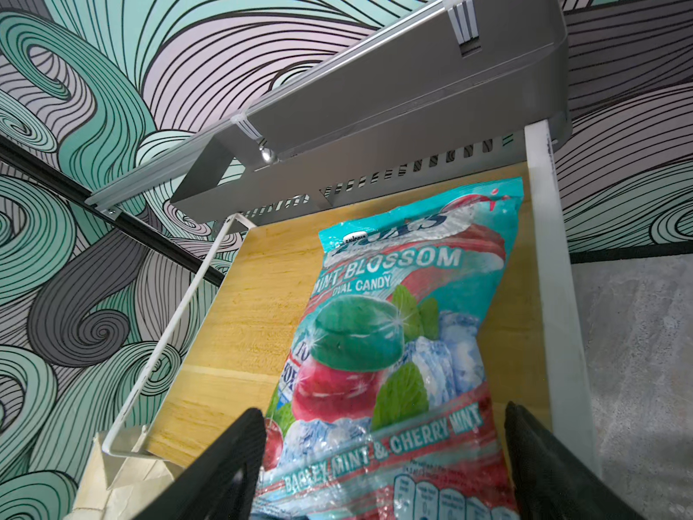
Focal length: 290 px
Operator: In the actual world, the spot at <357, 476> is how far from the spot at <520, 423>, in cm?
Robot: 6.1 cm
Operator: Is the spot at <520, 423> more than 4.7 cm from where the picture was taken?
Robot: yes
Operator: depth from camera for the spot at <357, 476>
[cm]
Robot: 10.4 cm
Operator: I'm trying to figure out if the spot at <389, 103> or the spot at <159, 152> is closer to the camera. Which?
Robot: the spot at <389, 103>
Operator: Guess how far the spot at <451, 40> is from the lens. [cm]
Robot: 24.3 cm
Operator: Length of the straight line joining the spot at <518, 20> and the spot at <389, 103>, in cm?
Robot: 13.0 cm
Operator: distance camera the spot at <518, 20>
[cm]
Robot: 21.3 cm
Operator: Give me the depth of the spot at <405, 137>. [cm]
Robot: 19.4 cm
